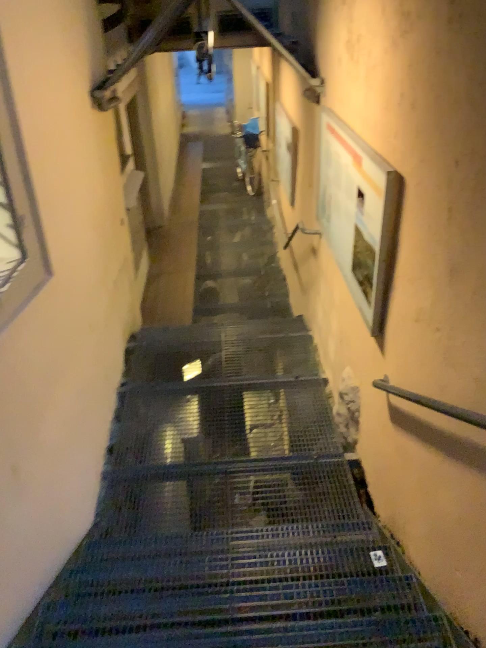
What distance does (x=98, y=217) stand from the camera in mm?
4148

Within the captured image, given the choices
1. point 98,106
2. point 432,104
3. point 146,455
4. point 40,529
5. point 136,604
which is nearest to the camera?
point 432,104

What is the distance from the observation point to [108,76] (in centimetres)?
405

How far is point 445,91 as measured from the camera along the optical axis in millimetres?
1944

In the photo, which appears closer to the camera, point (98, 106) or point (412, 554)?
point (412, 554)

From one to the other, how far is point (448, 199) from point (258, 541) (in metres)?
1.96

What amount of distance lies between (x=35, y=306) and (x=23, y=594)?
1.35 m

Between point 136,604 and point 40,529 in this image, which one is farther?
point 40,529

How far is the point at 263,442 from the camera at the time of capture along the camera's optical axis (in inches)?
151

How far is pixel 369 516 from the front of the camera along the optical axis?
10.6 ft

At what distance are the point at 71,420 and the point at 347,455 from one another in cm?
183

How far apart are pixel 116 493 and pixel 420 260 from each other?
2.41 meters

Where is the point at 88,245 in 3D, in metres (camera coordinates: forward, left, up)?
(3.83, 1.08, 0.50)

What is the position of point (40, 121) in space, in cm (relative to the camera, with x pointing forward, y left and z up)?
(293, 109, 106)

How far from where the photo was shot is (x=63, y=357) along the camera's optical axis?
3.13m

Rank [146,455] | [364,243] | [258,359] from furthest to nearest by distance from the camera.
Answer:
[258,359] > [146,455] > [364,243]

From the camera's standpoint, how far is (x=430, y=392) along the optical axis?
2.27 metres

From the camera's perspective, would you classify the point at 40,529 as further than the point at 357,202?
No

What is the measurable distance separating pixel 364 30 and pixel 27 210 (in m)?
2.09

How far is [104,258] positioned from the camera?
4262 millimetres

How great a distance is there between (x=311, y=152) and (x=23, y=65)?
8.65 ft

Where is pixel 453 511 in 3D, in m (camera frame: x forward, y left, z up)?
(2.04, -0.80, -0.73)

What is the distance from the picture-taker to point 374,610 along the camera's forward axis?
2197 mm
